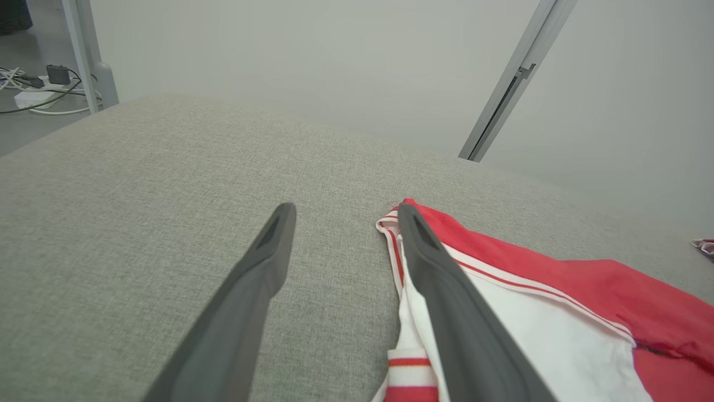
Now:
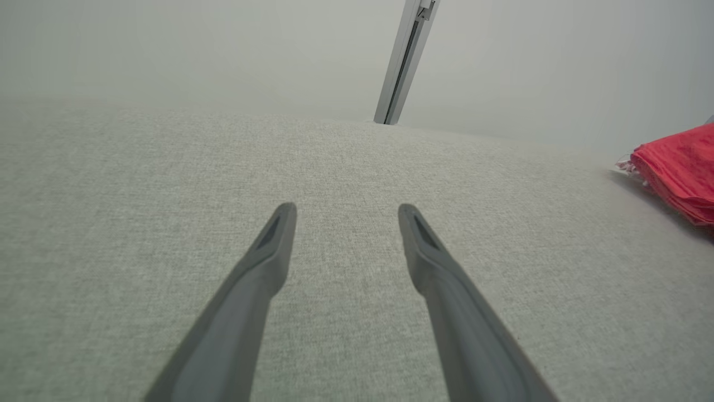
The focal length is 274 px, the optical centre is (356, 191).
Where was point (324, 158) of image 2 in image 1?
[441, 180]
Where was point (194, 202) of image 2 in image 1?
[369, 192]
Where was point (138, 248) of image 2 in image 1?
[348, 211]
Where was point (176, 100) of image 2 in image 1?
[304, 114]
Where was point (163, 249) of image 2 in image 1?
[361, 215]
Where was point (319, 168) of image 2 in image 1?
[439, 187]
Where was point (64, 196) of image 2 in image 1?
[299, 173]
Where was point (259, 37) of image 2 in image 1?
[381, 76]
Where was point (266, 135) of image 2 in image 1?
[399, 157]
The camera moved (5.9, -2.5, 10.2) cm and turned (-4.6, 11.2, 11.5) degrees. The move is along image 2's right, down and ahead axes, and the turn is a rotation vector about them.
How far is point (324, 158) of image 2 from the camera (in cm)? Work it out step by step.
Same point in image 1: (441, 180)
Lens distortion: small
Corrected for the turn = (441, 180) rotated by (4.6, -11.2, -11.5) degrees = (380, 148)
Parallax in x = 380 - 324 = 56 px
Pixels from centre = 380 - 356 = 24 px
Depth = (focal length · move right - pixels from centre · move ahead) / parallax = (274 · 5.9 - 24 · 10.2) / 56 = (1616.6 - 244.8) / 56 = 1371.8 / 56 = 24.5 cm
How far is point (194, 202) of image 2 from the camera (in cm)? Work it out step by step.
Same point in image 1: (369, 192)
Lens distortion: small
Corrected for the turn = (369, 192) rotated by (4.6, -11.2, -11.5) degrees = (313, 173)
Parallax in x = 313 - 194 = 119 px
Pixels from centre = 313 - 356 = -43 px
Depth = (focal length · move right - pixels from centre · move ahead) / parallax = (274 · 5.9 - (-43) · 10.2) / 119 = (1616.6 - (-438.6)) / 119 = 2055.2 / 119 = 17.3 cm
